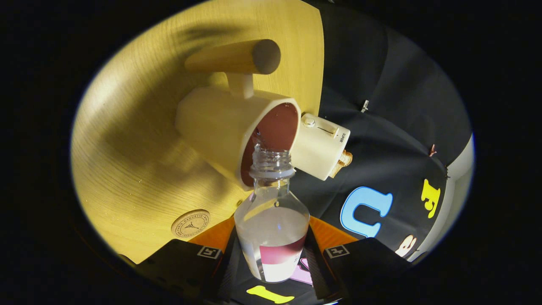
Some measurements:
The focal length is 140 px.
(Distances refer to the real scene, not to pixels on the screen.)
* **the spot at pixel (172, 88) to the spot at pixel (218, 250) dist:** 6.6in.
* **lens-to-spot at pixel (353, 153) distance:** 27.9in.
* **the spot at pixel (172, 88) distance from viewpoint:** 3.7in.
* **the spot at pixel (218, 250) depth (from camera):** 2.6in.
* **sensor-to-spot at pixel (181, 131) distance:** 4.4in.
